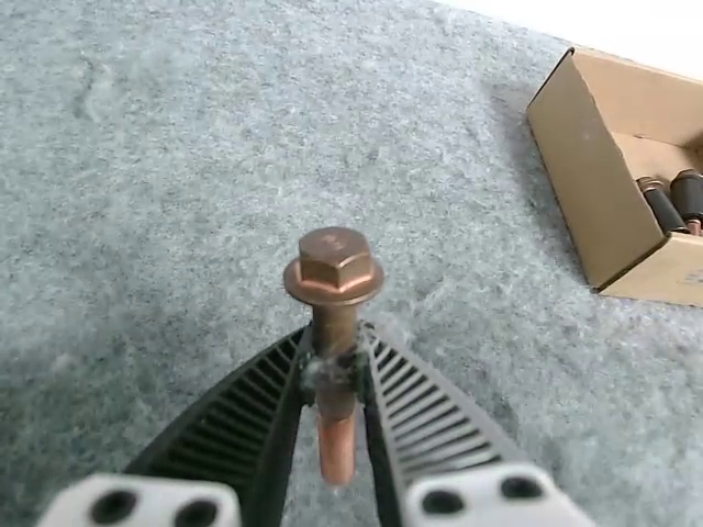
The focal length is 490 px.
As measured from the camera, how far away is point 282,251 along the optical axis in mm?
219

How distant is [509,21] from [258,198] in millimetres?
310

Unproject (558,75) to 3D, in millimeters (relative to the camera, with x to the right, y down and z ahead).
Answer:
(129, -119, 310)

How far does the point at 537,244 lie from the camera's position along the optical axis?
0.879 ft

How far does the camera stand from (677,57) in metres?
0.445

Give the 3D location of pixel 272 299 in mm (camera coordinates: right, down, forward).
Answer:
(-32, 13, 204)

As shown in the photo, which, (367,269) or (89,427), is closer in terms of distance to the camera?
(367,269)

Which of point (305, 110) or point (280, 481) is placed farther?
point (305, 110)

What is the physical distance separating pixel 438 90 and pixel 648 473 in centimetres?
24.9

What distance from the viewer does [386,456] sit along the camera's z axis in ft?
0.283

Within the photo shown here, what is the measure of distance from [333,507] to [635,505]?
12.1 cm

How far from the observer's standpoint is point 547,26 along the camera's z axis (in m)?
0.423

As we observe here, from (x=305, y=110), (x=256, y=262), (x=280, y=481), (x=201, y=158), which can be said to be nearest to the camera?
(x=280, y=481)

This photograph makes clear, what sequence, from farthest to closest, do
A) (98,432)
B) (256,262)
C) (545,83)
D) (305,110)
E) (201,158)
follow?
(545,83)
(305,110)
(201,158)
(256,262)
(98,432)

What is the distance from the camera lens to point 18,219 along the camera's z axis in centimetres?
19.5

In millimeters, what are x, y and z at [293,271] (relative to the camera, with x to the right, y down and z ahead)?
(-13, 1, 110)

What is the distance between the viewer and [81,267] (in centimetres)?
19.0

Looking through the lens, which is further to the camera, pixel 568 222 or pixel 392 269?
pixel 568 222

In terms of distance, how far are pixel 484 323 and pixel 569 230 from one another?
0.320 feet

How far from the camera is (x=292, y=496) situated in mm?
163

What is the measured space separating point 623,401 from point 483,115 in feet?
0.642

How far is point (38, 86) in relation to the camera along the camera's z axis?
0.239 m

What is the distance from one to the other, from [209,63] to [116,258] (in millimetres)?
144
